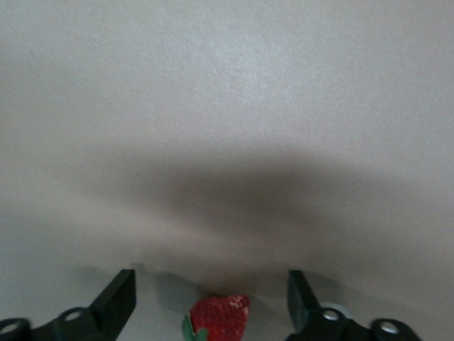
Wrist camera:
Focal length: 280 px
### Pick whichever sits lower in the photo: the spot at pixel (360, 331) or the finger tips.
the spot at pixel (360, 331)

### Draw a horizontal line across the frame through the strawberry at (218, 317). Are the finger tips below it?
no

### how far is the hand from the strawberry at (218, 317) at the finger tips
0.031 m

